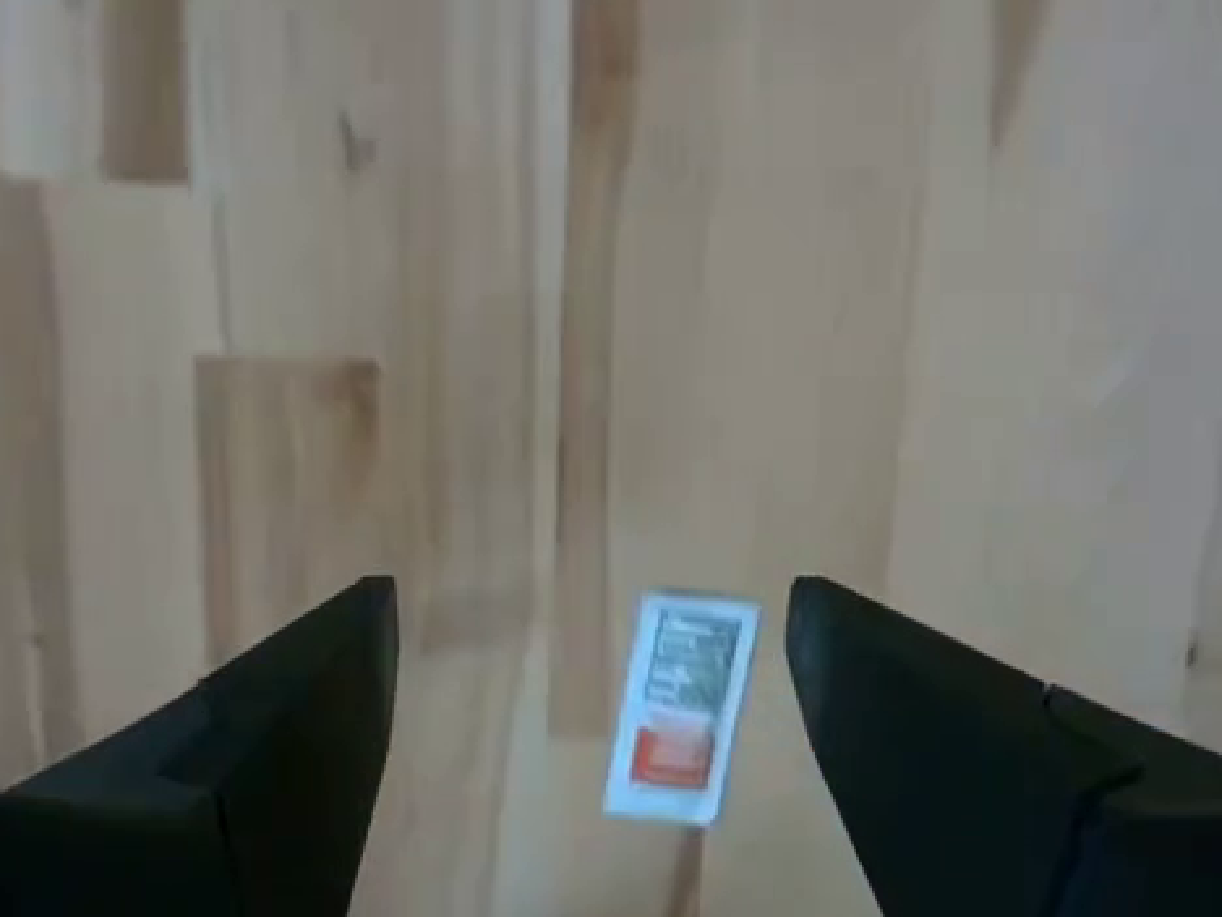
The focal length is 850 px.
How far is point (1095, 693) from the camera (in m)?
0.23
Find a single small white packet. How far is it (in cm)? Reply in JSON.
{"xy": [682, 706], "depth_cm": 22.5}
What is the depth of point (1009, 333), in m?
0.22
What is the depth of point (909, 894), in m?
0.08
